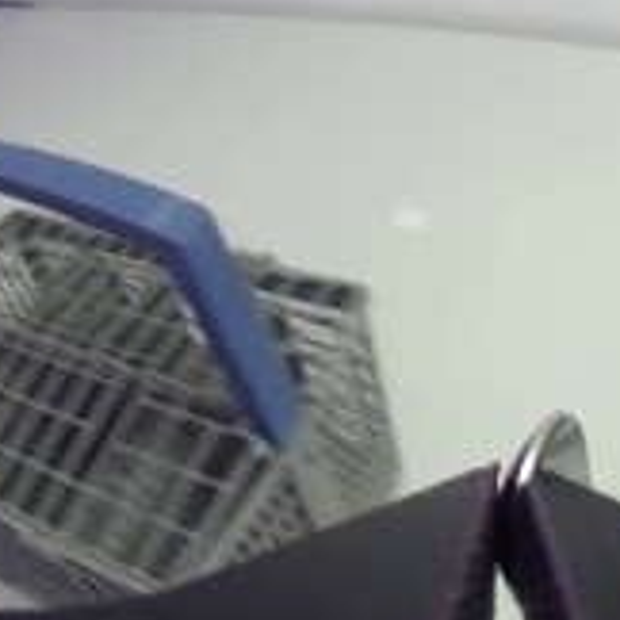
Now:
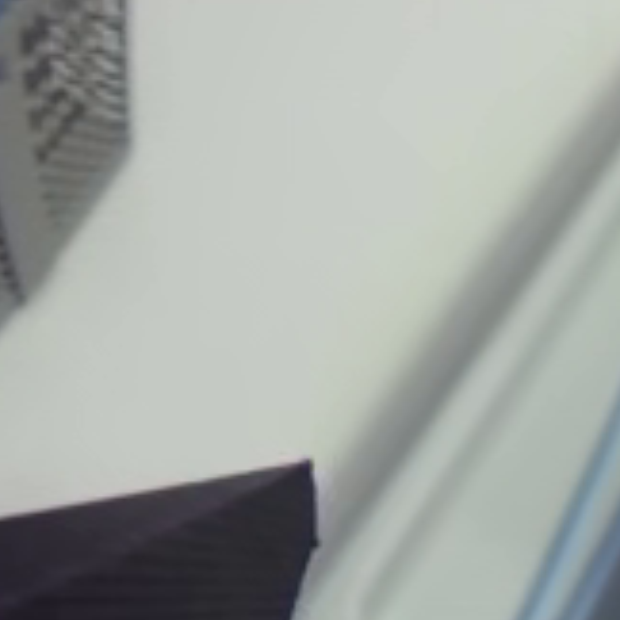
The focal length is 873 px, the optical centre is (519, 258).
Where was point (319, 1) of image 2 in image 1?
[515, 306]
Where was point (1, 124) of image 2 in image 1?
[316, 488]
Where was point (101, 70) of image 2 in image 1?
[374, 421]
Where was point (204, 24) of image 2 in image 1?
[426, 348]
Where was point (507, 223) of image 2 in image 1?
out of view
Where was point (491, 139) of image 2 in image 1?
out of view
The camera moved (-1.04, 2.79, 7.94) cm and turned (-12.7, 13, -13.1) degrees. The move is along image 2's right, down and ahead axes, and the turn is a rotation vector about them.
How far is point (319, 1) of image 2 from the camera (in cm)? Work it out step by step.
Same point in image 1: (515, 306)
Lens distortion: too large to triangulate
Depth by eye: about 39.4 cm
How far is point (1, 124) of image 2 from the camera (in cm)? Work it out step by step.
Same point in image 1: (316, 488)
Lens distortion: too large to triangulate
Depth by eye: about 20.3 cm
